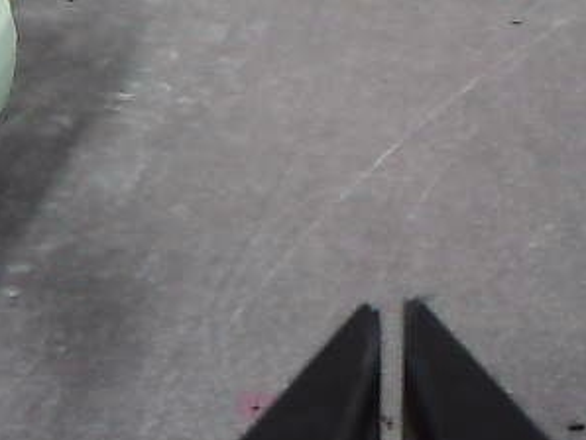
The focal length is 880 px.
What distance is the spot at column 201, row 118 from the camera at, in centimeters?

37.3 centimeters

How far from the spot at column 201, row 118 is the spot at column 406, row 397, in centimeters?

27.6 centimeters

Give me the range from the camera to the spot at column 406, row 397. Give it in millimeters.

110 millimeters

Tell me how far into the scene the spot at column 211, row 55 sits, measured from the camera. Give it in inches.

16.3 inches

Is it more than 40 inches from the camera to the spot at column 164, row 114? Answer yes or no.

no

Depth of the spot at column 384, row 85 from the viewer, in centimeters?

39.4 centimeters

